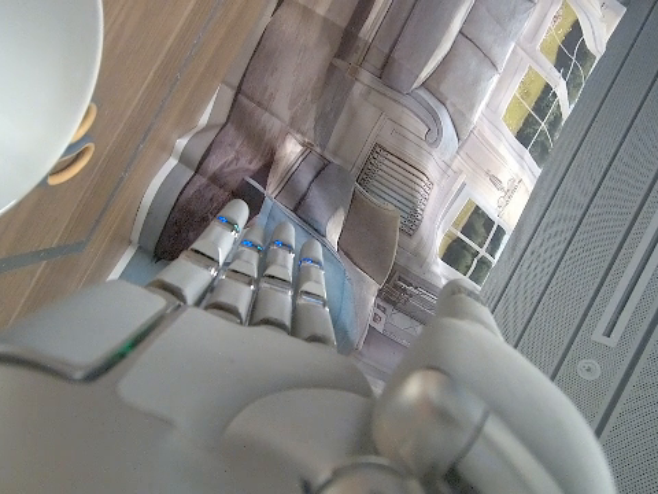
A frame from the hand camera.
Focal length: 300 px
Query: Which has the larger distance to the camera, the spot at pixel x=516, y=169 or the spot at pixel x=214, y=176? Tell me briefly.
Result: the spot at pixel x=516, y=169
Query: Which has the larger distance to the camera, the spot at pixel x=267, y=157 or the spot at pixel x=536, y=362? Tell me briefly.
Result: the spot at pixel x=536, y=362
Query: Which has the larger distance to the camera, the spot at pixel x=516, y=336 or the spot at pixel x=265, y=33? Tell me briefly.
Result: the spot at pixel x=516, y=336
Query: Tell me the distance between the camera and the spot at pixel x=347, y=24. Tell me briefly.
Result: About 71.6 centimeters.
Query: Can you estimate how far the spot at pixel x=267, y=157 is from the spot at pixel x=265, y=33? Tell me briefly.
Result: It's about 26.3 centimeters.
